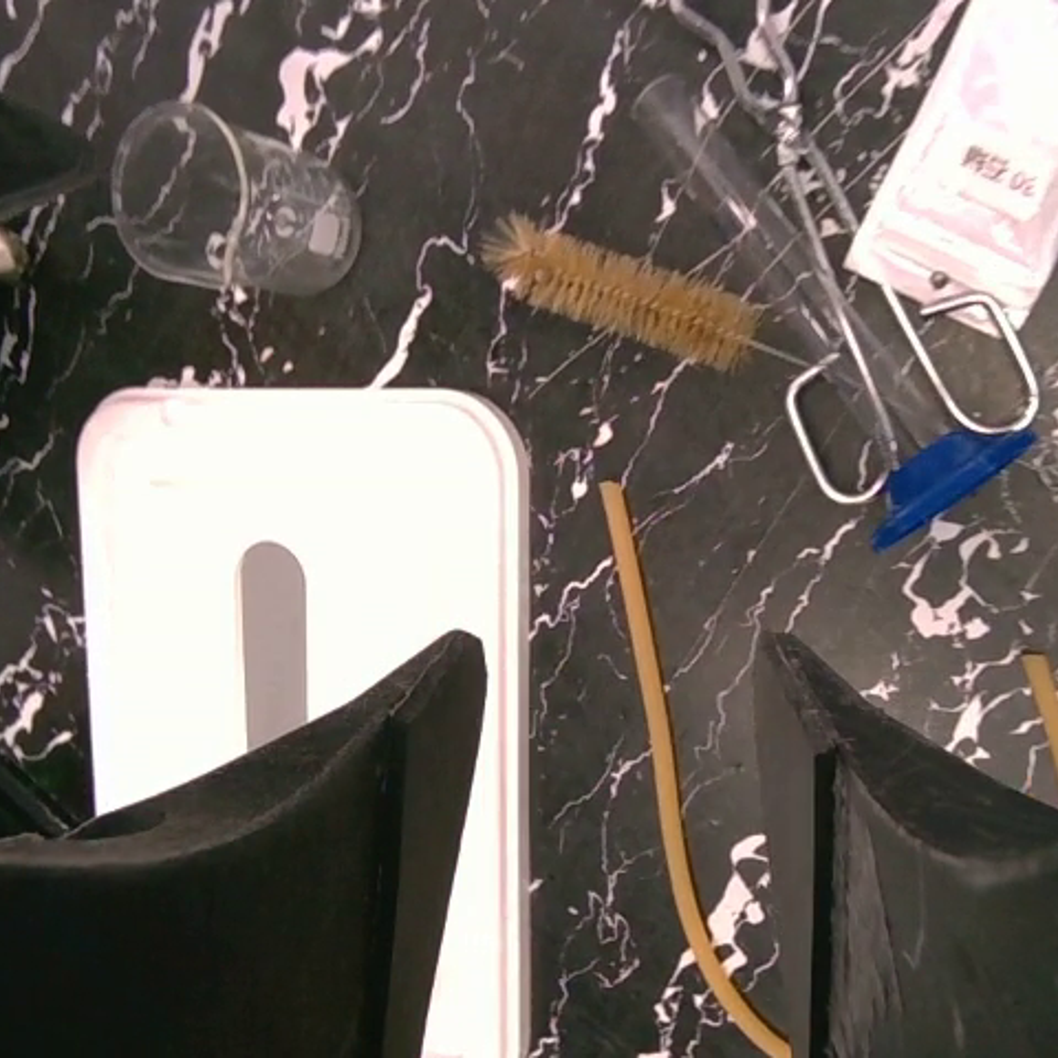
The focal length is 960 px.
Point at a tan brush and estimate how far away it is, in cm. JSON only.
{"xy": [580, 281], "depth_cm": 32.3}
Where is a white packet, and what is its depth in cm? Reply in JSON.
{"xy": [1034, 93], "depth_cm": 28.6}
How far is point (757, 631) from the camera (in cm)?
33.9
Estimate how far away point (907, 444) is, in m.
0.315
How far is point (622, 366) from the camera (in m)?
0.345
